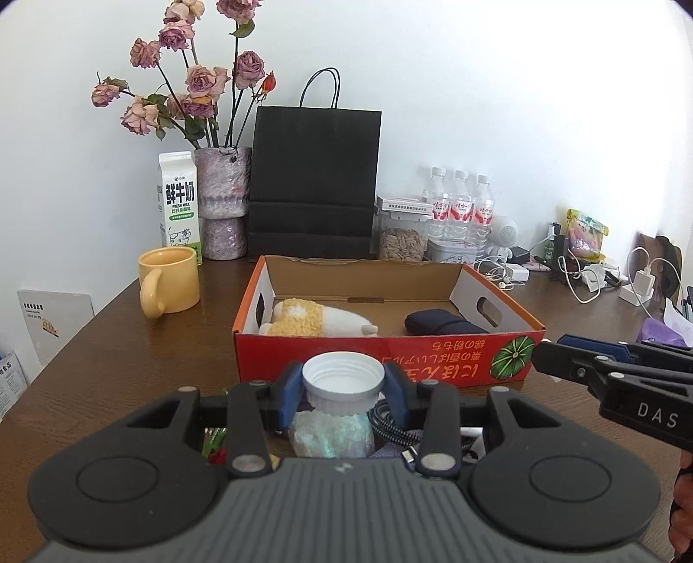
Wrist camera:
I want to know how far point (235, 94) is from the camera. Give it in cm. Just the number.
54
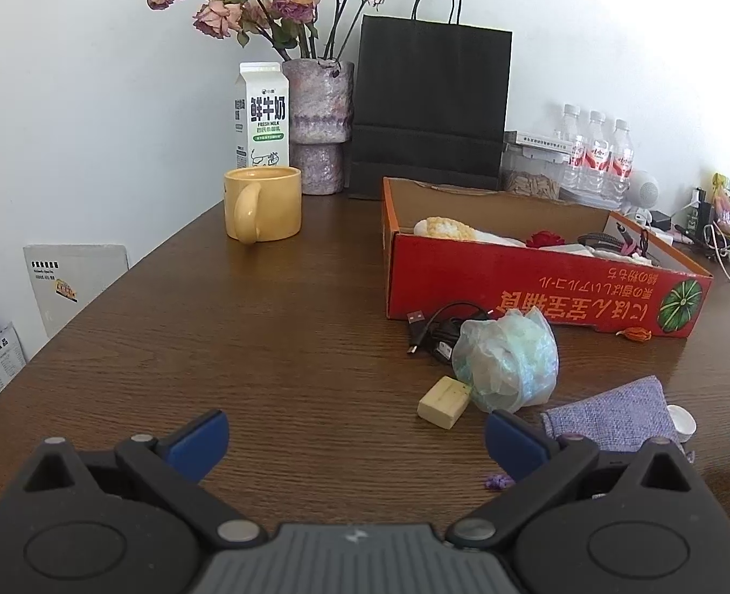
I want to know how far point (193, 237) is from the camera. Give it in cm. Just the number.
47
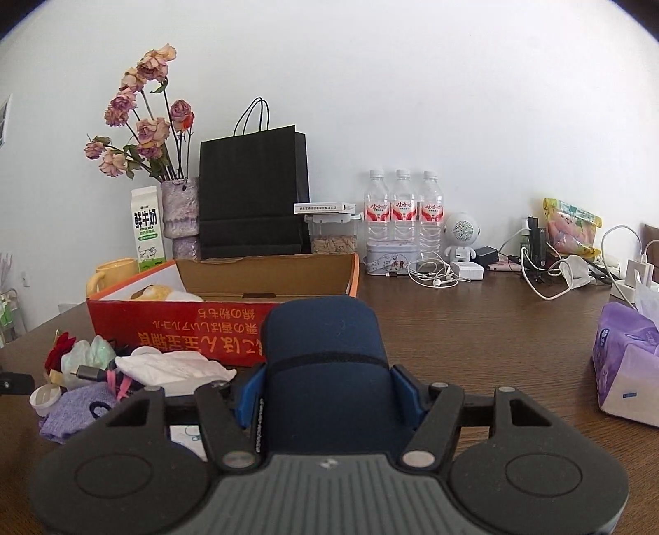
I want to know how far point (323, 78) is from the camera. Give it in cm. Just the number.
63
